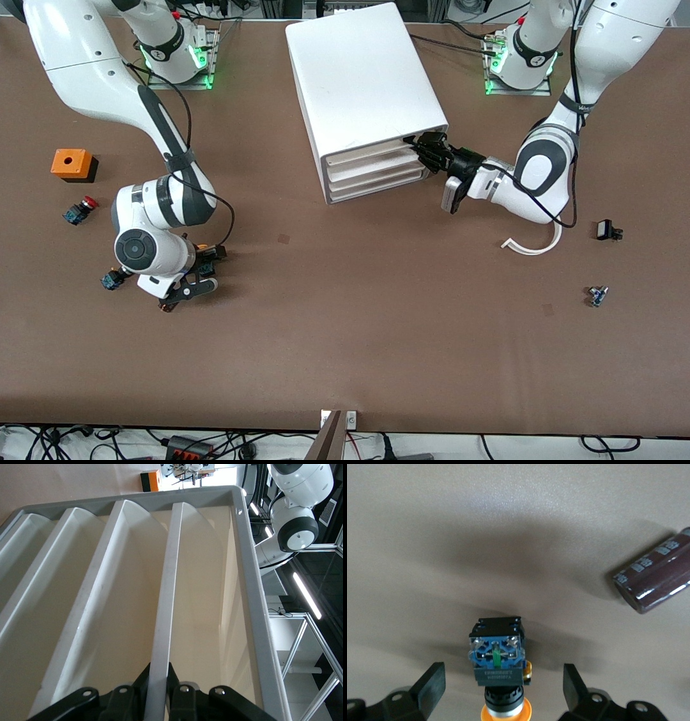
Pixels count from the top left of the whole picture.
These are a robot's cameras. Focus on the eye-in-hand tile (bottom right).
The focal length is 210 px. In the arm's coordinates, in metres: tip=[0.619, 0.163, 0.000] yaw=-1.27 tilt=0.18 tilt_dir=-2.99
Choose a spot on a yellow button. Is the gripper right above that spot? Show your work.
Yellow button: at (502, 678)
Going straight down, the gripper lands at: (506, 668)
Error right in the image ≈ 0.000 m
Error up in the image ≈ 0.009 m, after correcting for the viewing angle (in raw pixels, the point is below the landing spot)
Image right, in the arm's axes = (cos(yaw), sin(yaw)) = (cos(-1.27), sin(-1.27)) = (0.296, -0.955)
Image up, in the arm's axes = (-sin(yaw), cos(yaw)) = (0.955, 0.296)
Move = error right * image right + error up * image up = 0.000 * (0.296, -0.955) + 0.009 * (0.955, 0.296) = (0.009, 0.003) m
Target = tip + move = (0.619, 0.163) + (0.009, 0.003) = (0.628, 0.166) m
Distance to move = sqrt(0.009^2 + 0.003^2) = 0.009 m
Lined up (within 0.02 m)? 0.009 < 0.02, so yes
